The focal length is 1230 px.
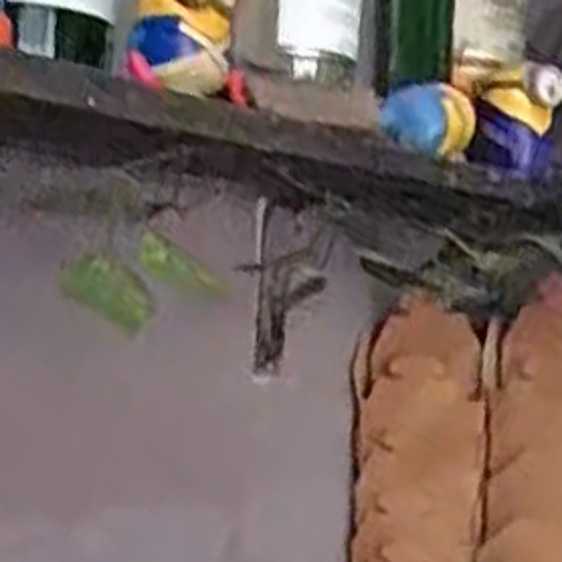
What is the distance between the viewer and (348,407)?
2.555 ft

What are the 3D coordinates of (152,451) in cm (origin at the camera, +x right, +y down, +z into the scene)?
(-6.8, 9.1, 65.3)

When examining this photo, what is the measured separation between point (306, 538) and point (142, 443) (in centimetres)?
15.6

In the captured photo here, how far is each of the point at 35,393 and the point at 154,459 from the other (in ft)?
0.353

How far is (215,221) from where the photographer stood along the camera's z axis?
0.686 meters

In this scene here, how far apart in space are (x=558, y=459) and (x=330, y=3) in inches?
11.38

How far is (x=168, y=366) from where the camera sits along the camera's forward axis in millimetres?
650

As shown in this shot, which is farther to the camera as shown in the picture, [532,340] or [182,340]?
[532,340]

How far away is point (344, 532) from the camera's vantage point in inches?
30.43

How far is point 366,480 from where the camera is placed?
775mm

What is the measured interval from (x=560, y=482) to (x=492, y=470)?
0.142ft

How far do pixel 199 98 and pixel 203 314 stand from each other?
195 millimetres

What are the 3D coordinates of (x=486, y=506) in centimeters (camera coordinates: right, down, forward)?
(12.1, 13.4, 73.8)

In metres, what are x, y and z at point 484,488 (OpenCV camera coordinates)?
(0.121, 0.124, 0.742)

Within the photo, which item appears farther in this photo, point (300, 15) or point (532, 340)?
point (532, 340)

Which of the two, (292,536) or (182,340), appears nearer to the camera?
(182,340)

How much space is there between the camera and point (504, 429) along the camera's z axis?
0.743m

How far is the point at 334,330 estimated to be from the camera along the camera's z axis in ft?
2.512

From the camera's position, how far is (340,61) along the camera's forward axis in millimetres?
670

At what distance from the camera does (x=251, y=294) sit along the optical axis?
27.80 inches

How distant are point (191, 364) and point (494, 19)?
0.290 m
